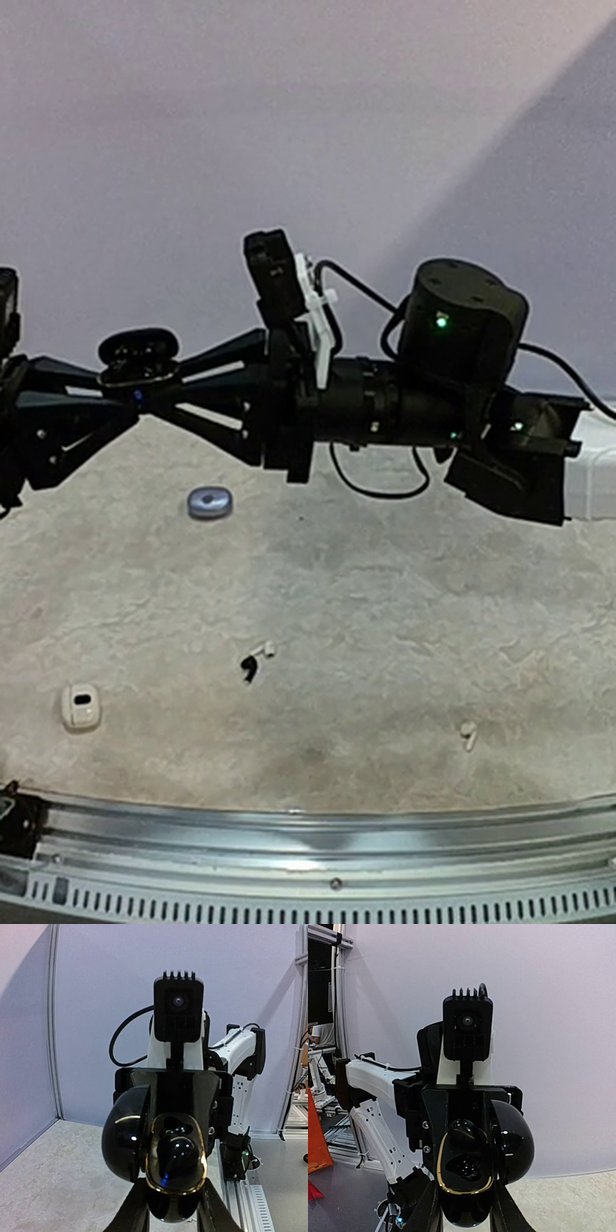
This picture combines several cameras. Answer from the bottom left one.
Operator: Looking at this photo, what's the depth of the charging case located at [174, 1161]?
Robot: 0.071 metres.
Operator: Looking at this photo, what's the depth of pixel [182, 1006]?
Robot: 0.152 metres.
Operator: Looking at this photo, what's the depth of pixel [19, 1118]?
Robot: 0.728 metres.
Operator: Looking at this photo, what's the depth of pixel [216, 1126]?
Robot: 0.183 metres.
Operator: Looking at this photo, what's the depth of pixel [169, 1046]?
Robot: 0.172 metres.
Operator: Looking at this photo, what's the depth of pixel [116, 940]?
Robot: 0.732 metres.
